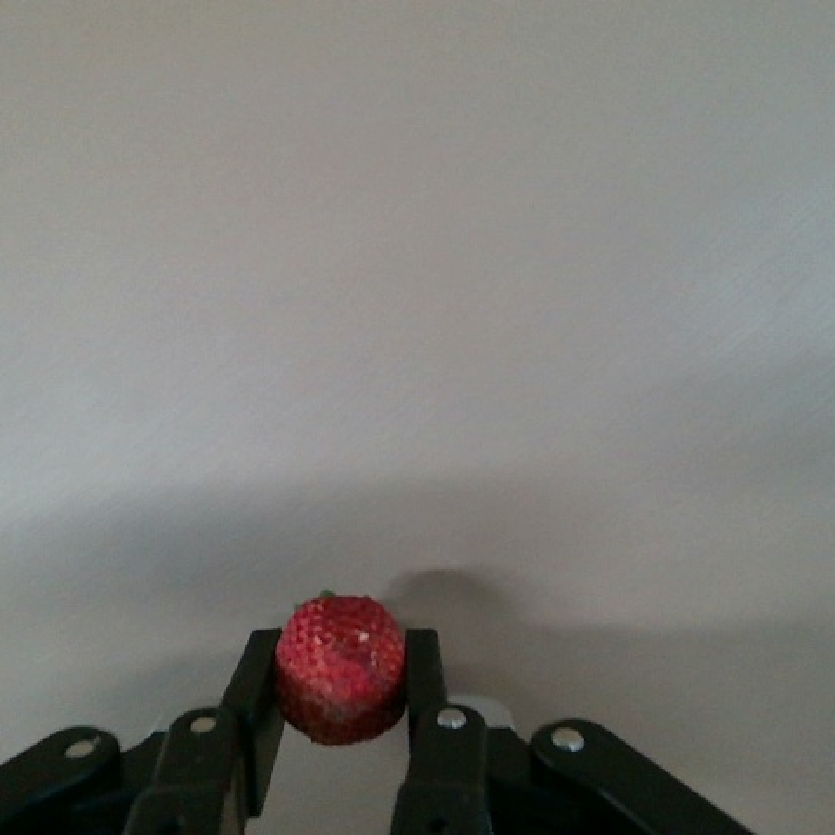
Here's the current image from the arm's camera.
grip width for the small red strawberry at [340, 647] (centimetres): 2.7
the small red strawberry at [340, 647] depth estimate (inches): 5.5
